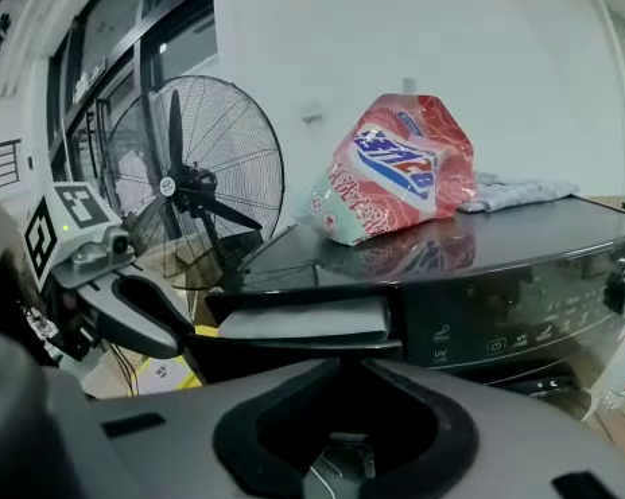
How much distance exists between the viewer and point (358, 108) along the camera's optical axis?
28.93 inches

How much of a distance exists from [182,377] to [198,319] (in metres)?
0.59

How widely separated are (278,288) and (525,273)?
0.700 feet

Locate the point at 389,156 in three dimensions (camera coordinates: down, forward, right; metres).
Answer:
(-0.123, 0.239, 0.096)

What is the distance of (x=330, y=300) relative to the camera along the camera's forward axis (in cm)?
17.0

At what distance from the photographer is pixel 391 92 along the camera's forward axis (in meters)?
0.68

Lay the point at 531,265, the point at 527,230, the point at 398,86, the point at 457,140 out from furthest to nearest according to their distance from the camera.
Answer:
the point at 398,86
the point at 457,140
the point at 527,230
the point at 531,265

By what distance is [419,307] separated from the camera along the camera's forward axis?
13.6 centimetres

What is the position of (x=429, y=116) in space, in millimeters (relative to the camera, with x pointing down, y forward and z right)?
(-195, 231, 155)

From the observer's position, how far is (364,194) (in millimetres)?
231

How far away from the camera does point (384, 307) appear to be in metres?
0.15

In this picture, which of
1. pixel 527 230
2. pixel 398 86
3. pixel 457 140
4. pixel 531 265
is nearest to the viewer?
pixel 531 265

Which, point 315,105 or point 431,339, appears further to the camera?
point 315,105

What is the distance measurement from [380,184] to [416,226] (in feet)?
0.24

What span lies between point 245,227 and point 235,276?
0.53 m

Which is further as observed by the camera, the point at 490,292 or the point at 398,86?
the point at 398,86

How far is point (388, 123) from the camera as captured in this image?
25.3cm

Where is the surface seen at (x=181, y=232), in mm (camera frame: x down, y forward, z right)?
(-146, 1529, -1037)

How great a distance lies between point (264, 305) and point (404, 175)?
214mm

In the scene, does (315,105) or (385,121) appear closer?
(385,121)

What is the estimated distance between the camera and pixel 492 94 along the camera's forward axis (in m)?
0.55

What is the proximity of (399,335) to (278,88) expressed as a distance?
1018 millimetres

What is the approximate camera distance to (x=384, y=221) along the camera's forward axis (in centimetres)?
22.5
